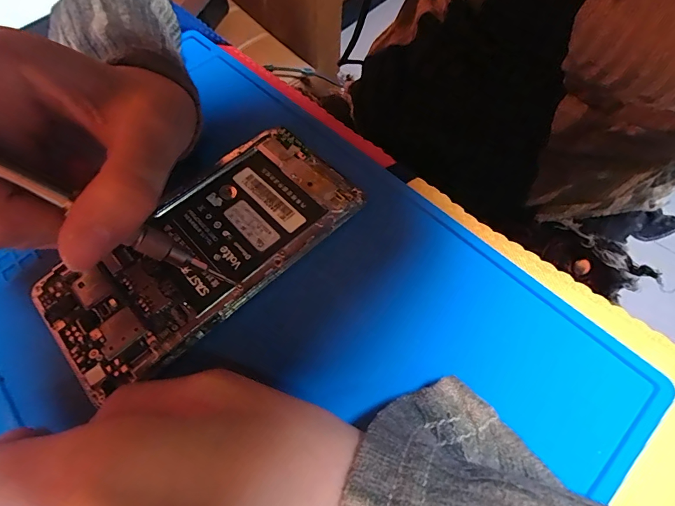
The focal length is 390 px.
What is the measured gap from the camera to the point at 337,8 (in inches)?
25.90

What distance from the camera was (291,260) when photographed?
0.170 meters

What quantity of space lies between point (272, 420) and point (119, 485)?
40 mm

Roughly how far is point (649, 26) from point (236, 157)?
0.197 metres

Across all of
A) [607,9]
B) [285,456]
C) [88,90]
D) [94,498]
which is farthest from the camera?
[607,9]

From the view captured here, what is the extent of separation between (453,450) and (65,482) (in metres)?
0.110

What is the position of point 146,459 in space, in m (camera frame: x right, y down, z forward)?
(-0.044, 0.047, 0.086)

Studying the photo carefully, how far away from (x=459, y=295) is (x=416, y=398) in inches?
2.10

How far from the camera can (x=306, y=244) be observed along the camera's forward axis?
0.173 m

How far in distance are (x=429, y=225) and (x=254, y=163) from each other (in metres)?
0.093

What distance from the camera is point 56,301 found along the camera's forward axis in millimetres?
157

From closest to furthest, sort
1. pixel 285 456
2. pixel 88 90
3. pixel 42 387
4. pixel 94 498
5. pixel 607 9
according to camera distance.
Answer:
pixel 94 498
pixel 285 456
pixel 88 90
pixel 42 387
pixel 607 9

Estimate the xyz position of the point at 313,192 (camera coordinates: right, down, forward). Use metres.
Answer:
(-0.012, -0.029, 0.187)

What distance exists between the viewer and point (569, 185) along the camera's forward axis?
1.013 feet

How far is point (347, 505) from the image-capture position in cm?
9.5

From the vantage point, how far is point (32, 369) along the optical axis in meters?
0.152

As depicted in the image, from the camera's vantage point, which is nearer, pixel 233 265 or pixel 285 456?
pixel 285 456

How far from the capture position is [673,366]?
158mm

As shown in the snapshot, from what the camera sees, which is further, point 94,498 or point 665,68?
point 665,68

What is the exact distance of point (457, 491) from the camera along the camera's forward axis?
0.325 ft

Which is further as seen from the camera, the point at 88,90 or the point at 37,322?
the point at 37,322

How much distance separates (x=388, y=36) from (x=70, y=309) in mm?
360

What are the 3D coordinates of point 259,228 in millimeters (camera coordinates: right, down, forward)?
(-37, -11, 178)
